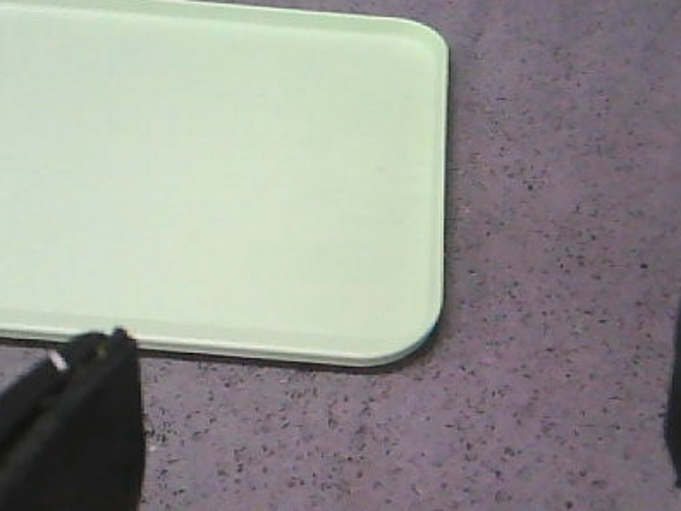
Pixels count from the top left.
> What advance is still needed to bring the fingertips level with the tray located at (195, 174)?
298 mm from the fingertips.
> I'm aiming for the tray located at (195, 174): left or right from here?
Left, I think.
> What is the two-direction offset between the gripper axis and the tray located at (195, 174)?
You'd move 100 mm to the left and 89 mm down.
